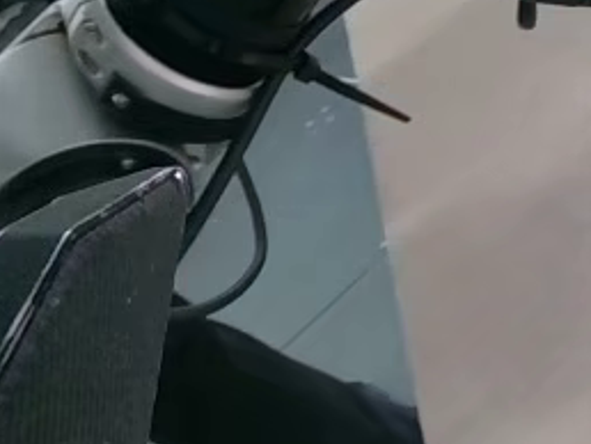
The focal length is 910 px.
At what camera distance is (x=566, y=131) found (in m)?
0.29

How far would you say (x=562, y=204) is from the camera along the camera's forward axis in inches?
10.96

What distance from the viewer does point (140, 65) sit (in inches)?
10.97

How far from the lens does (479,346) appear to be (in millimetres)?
271

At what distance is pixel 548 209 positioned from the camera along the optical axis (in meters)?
0.28

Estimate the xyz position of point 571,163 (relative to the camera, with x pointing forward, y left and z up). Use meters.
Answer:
(0.285, -0.089, 0.019)

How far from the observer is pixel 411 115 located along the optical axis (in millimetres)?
356

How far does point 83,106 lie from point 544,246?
0.493 ft

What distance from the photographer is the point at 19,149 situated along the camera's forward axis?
0.29 meters

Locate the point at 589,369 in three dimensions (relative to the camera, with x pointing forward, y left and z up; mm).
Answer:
(241, -79, -40)

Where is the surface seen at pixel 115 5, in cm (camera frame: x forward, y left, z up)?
(27.5, 5.4, 6.6)

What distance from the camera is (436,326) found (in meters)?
0.29

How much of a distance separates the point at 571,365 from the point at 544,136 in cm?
8.7

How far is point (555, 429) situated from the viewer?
239mm
